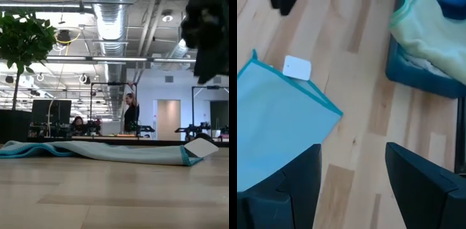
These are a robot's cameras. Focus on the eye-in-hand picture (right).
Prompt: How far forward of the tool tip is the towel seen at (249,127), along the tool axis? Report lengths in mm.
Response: 216 mm

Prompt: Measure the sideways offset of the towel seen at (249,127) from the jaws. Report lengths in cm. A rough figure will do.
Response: 15 cm left

